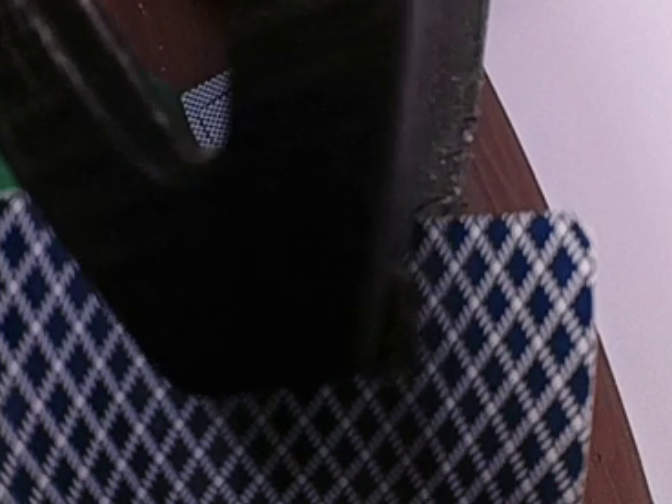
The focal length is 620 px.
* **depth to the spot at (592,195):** 576mm
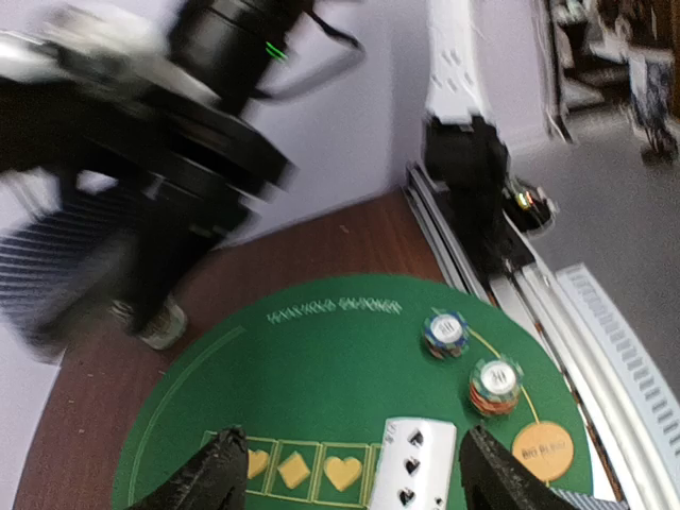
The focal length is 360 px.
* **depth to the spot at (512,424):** 244mm
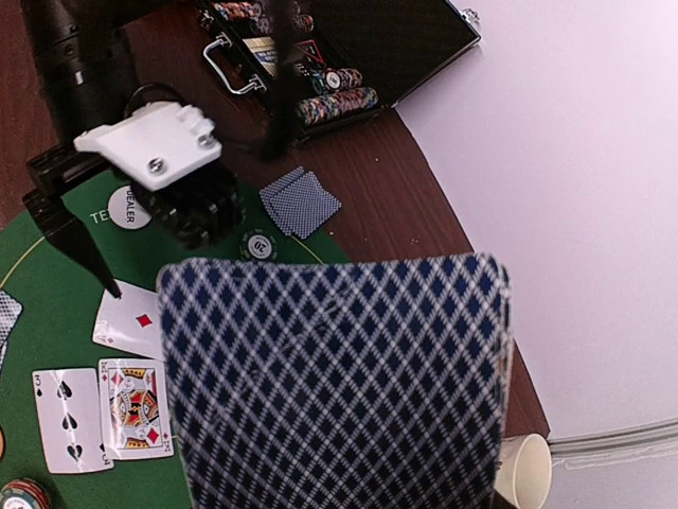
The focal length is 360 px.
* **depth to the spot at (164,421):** 255mm
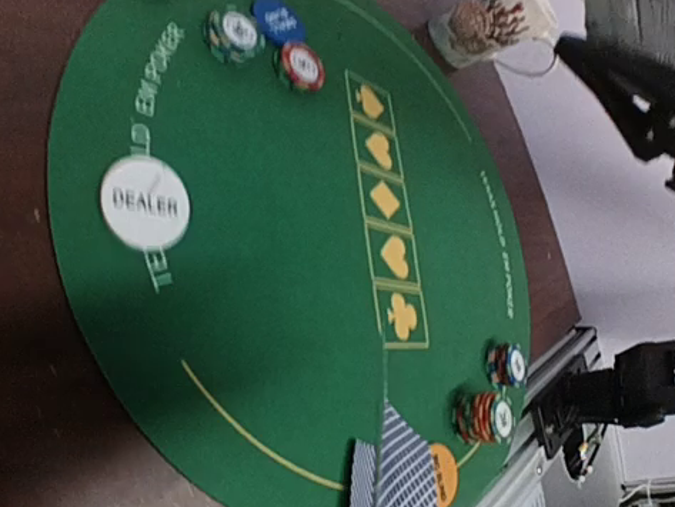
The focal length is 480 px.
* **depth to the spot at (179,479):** 192mm
